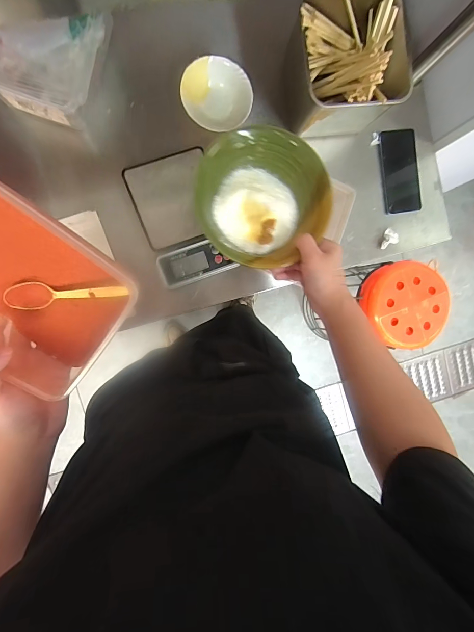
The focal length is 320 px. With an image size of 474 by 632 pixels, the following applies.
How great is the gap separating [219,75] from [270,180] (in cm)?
23.3

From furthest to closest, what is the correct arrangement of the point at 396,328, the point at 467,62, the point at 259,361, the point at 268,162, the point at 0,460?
1. the point at 396,328
2. the point at 467,62
3. the point at 268,162
4. the point at 259,361
5. the point at 0,460

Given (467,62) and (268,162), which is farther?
(467,62)

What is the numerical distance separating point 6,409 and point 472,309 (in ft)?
6.458

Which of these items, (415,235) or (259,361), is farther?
(415,235)

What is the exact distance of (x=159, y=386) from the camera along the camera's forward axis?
0.352m

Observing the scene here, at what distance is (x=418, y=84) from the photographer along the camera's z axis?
0.653m

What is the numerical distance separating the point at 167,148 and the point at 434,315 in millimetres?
947

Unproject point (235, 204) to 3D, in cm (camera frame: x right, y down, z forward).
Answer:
(-0.2, -16.8, 48.0)

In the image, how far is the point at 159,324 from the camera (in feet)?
4.453

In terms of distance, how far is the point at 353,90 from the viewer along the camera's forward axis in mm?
506

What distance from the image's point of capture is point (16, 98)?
499 mm

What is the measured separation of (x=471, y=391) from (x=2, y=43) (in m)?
2.228

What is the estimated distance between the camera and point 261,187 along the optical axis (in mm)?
483

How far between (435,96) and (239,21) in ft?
1.374

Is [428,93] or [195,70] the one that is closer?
[195,70]

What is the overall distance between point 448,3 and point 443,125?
0.197 metres

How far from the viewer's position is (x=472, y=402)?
1.762 m

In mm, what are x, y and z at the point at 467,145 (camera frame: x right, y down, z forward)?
(914, -676, 1259)

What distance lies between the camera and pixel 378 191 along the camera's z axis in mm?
659

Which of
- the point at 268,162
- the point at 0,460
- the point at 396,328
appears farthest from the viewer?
the point at 396,328

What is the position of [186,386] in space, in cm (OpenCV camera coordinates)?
(-5.7, 8.0, 36.1)

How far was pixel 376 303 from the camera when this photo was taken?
40.14 inches
